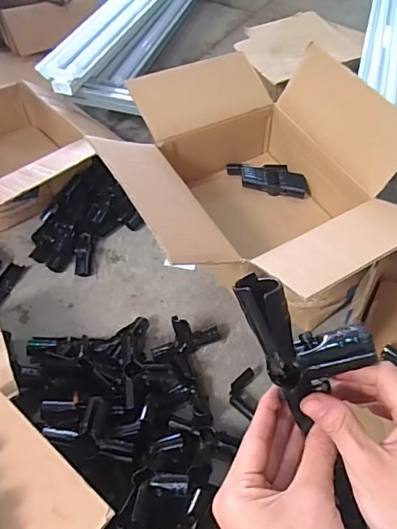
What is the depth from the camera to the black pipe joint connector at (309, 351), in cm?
32.4
